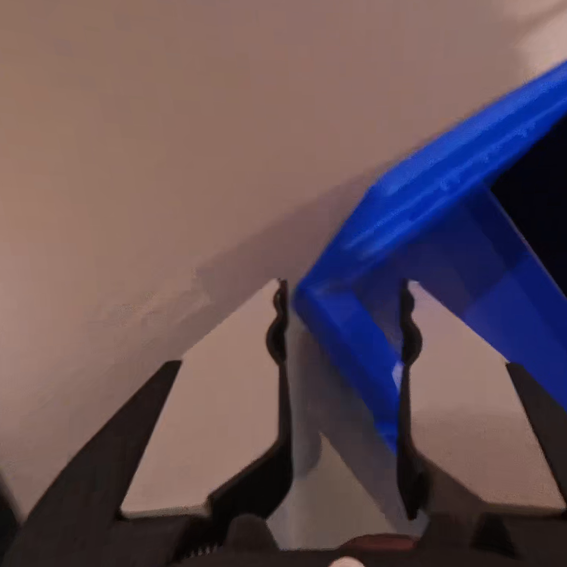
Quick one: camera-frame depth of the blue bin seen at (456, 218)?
8.4 in.
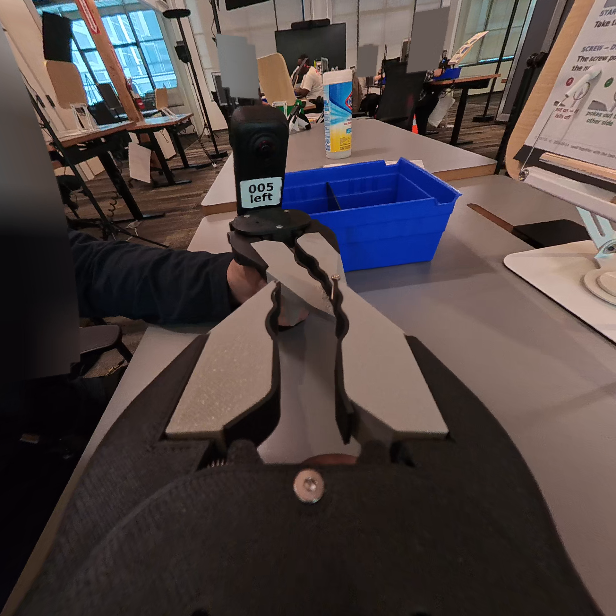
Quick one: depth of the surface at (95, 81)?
168.3 in.
